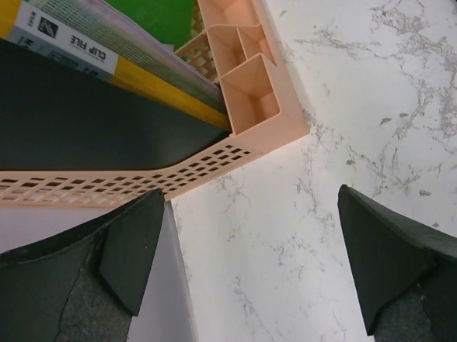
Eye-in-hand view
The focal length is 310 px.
How far is the peach basket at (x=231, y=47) from the end of the gripper fingers? Use a full sentence.
Measured from the fingertips, the peach basket is 33.2 cm away.

